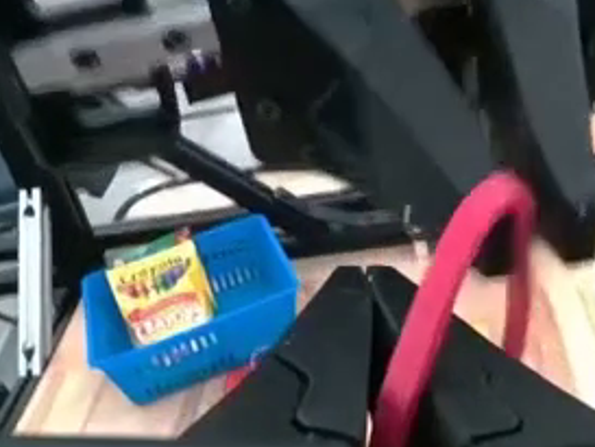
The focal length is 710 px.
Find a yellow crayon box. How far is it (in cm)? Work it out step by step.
Position in the image: (162, 293)
Opposite edges: (121, 309), (206, 277)
Span in the image = √((206 - 121)² + (309 - 277)²) = 91 px
Physical span ≈ 6.7 cm
Depth = focal length × physical span / span in the image = 710 × 6.7 / 91 = 52.3 cm
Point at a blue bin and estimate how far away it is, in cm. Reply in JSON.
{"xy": [162, 367], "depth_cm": 48.9}
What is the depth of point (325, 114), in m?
0.139
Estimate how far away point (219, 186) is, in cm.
58.9
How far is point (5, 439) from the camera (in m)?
0.035
